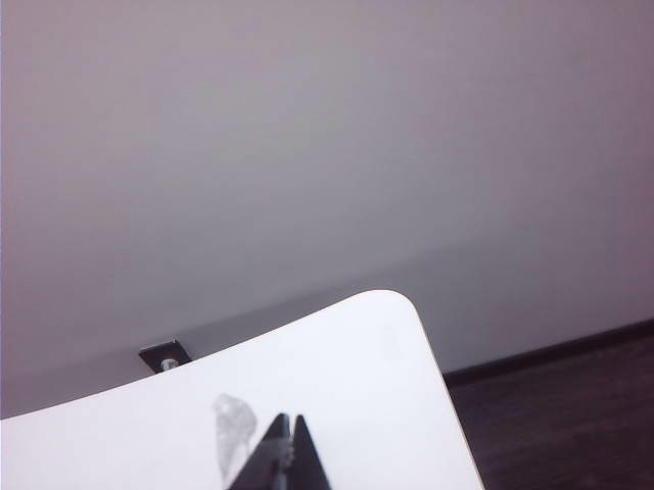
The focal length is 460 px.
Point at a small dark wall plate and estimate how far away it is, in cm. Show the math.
Pixel: (153, 354)
Opposite edges: (146, 362), (184, 349)
Apparent span = sqrt((184 - 146)^2 + (362 - 349)^2) = 40 px
Actual span ≈ 9.1 cm
Distance from the camera = focal length * actual span / apparent span = 460 * 9.1 / 40 = 104.7 cm
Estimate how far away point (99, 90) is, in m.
0.657
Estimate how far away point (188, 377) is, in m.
0.502
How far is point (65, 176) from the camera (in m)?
0.726
